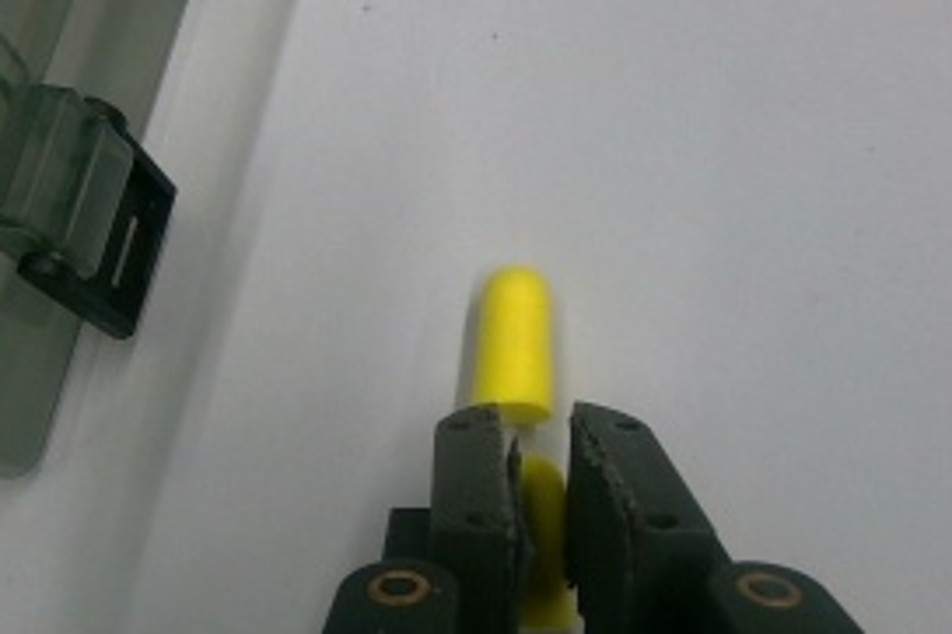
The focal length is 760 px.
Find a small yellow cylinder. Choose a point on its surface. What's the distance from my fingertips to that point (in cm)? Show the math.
Where the fingertips would meet: at (533, 470), depth ≈ 11.4 cm
Small yellow cylinder: at (512, 359), depth ≈ 11.5 cm
Forward = object depth - fingertip depth = 11.5 - 11.4 = 0.1 cm
Right of the fingertips ≈ -0.3 cm
Down from the fingertips ≈ -1.7 cm
Distance = √(forward² + right² + down²) = √(0.1² + (-0.3)² + (-1.7)²) = 1.7 cm
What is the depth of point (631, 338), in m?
0.130
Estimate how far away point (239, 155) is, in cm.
13.7
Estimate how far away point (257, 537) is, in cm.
12.2
